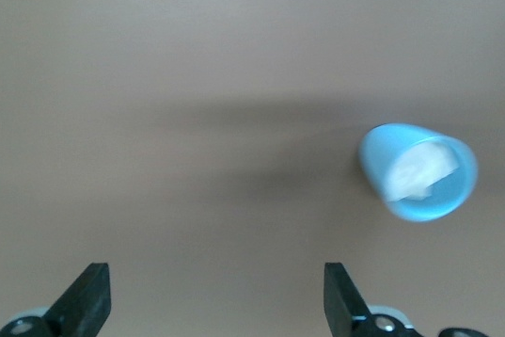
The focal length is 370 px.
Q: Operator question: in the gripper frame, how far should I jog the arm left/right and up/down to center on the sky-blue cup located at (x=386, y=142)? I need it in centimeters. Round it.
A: right: 16 cm, up: 4 cm
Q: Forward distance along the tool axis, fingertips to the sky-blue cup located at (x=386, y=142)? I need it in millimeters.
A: 202 mm
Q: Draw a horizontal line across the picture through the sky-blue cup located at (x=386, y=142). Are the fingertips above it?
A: no
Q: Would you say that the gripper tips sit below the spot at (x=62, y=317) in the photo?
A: no
